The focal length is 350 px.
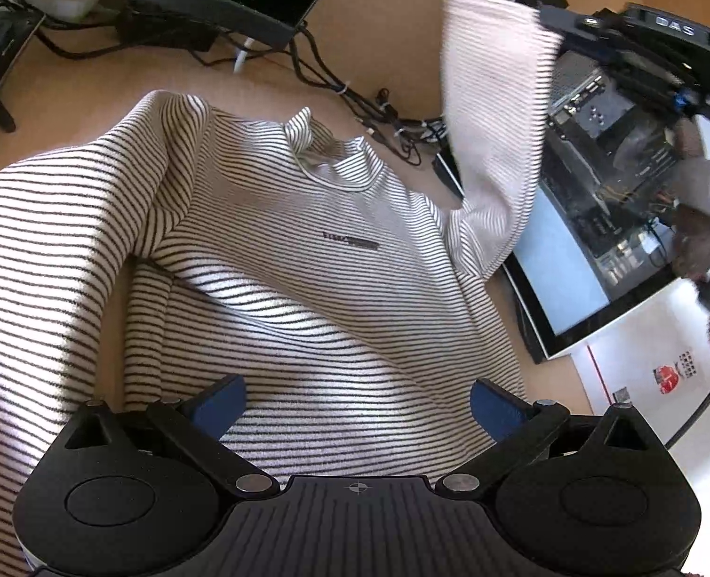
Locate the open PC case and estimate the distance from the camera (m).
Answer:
(610, 183), 0.345 m

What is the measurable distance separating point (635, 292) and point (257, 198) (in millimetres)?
402

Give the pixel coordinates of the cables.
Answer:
(394,122)

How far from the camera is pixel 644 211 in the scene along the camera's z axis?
0.31m

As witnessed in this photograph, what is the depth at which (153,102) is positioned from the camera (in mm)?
148

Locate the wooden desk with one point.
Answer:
[251,92]

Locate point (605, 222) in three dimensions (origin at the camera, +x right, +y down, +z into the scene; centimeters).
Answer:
(30.9, -8.3, 35.0)

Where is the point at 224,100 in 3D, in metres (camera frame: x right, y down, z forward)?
(-0.116, -0.167, 0.267)

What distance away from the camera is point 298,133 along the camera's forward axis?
0.24 m

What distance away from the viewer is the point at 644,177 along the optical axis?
0.31 meters

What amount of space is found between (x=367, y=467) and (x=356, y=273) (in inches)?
4.84

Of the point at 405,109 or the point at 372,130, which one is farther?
the point at 405,109

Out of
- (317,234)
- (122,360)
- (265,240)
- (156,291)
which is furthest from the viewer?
(317,234)

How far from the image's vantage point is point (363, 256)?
247 millimetres

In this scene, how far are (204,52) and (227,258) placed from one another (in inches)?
10.95

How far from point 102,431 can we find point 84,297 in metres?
0.05

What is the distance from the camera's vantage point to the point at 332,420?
15.9cm

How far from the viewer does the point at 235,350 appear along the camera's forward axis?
0.15m

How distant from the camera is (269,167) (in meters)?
0.22

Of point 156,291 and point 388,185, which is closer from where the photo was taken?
point 156,291
